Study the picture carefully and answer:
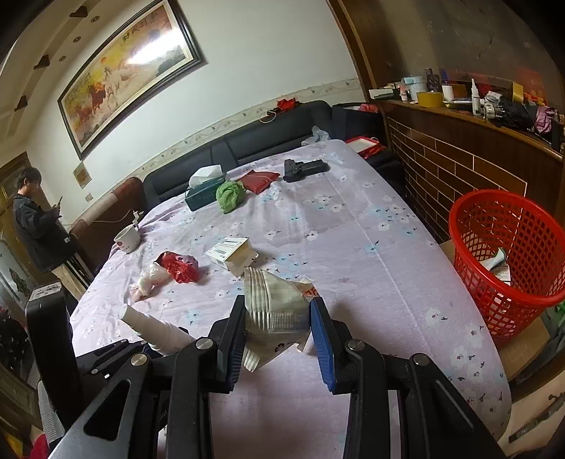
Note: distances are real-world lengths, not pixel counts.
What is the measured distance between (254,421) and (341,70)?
2.004 metres

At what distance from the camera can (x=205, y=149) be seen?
1638mm

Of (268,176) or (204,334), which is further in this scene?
(268,176)

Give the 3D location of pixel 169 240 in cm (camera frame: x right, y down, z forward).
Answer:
(-30.1, 2.5, 53.9)

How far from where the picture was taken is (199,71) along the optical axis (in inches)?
56.18

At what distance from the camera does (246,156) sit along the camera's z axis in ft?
5.209

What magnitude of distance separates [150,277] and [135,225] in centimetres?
40.6

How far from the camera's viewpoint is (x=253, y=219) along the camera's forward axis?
46.0cm

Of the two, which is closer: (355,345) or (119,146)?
(355,345)

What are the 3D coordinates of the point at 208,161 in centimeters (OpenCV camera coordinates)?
(-57.5, -54.1, 162.5)

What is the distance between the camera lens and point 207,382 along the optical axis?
59 millimetres

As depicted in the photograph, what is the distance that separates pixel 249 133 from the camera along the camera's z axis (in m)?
1.545

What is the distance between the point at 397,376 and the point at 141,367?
0.090 metres

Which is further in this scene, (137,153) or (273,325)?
(137,153)

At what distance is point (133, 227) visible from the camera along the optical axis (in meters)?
0.609

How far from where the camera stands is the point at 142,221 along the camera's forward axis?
2.506 feet

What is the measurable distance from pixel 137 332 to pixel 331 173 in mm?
499

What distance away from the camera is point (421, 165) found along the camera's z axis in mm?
789

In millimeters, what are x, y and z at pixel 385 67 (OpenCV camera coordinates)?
(618, -983, 962)

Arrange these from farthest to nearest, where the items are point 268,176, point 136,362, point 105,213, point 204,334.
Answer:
point 105,213 → point 268,176 → point 204,334 → point 136,362

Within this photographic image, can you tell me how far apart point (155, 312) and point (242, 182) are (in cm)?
43.4

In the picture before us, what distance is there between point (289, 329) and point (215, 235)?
38.9 cm

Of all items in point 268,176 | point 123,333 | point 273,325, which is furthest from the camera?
point 268,176
